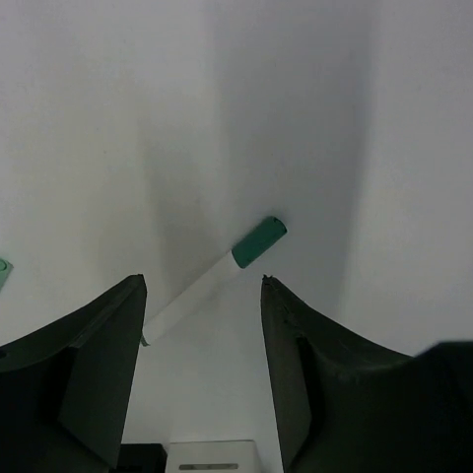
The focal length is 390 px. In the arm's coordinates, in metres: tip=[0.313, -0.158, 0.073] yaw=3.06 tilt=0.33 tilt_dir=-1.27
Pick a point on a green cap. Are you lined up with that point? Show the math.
Green cap: at (263, 236)
Where the gripper would land: (218, 211)
Offset right in the image ≈ 0.024 m
Offset up in the image ≈ -0.010 m
Image right, in the arm's axes = (cos(yaw), sin(yaw)) = (cos(3.06), sin(3.06)) = (-0.997, 0.082)
Image up, in the arm's axes = (-sin(yaw), cos(yaw)) = (-0.082, -0.997)
Move = offset right × image right + offset up × image up = 0.024 × (-0.997, 0.082) + (-0.010) × (-0.082, -0.997) = (-0.023, 0.012) m
Goal = tip + move = (0.313, -0.158) + (-0.023, 0.012) = (0.290, -0.146) m
Distance to move = √((-0.023)² + 0.012²) = 0.026 m
Lined up (within 0.02 m)? 0.026 ≥ 0.02, so no
